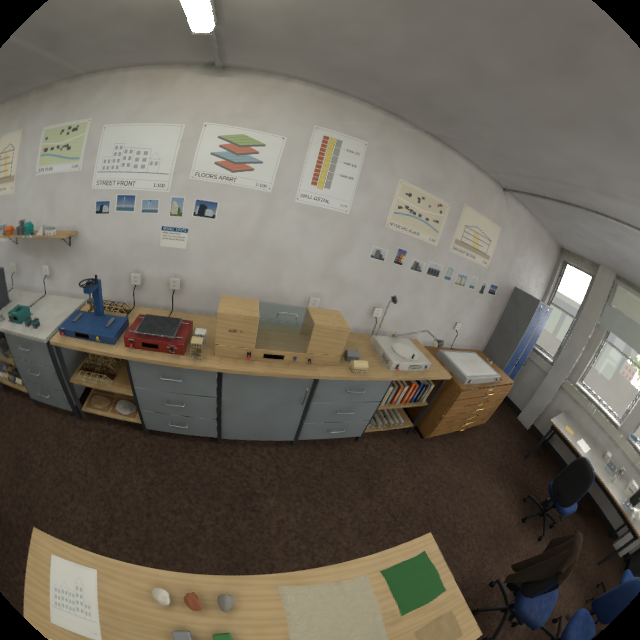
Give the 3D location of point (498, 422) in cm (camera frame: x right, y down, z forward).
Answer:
(265.0, 152.2, 289.2)

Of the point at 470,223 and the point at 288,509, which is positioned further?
the point at 470,223

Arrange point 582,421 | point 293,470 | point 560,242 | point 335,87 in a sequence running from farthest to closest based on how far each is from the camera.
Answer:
point 560,242, point 582,421, point 293,470, point 335,87

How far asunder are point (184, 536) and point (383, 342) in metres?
2.132

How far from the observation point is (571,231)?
177.8 cm

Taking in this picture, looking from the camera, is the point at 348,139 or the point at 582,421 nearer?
the point at 348,139

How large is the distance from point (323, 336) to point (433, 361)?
4.088ft

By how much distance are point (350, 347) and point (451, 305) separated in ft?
4.321

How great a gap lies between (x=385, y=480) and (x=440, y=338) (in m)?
1.672

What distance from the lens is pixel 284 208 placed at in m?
1.663

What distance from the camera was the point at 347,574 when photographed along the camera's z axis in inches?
23.66

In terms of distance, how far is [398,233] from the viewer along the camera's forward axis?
6.426ft

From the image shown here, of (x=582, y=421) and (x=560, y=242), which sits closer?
(x=582, y=421)

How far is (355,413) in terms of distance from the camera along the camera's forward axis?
1.949 meters

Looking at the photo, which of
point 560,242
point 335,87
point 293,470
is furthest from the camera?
point 560,242

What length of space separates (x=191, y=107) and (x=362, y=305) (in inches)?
83.06

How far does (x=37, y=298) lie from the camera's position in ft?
4.010

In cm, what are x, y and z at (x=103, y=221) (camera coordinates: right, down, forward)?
(-162.4, -73.9, 130.4)

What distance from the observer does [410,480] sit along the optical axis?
1.889 metres

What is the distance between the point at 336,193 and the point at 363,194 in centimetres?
21.5

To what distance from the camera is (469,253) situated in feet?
7.309

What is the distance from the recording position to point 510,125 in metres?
0.859

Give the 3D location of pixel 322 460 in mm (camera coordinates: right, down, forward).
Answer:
(21, 1202, 1939)
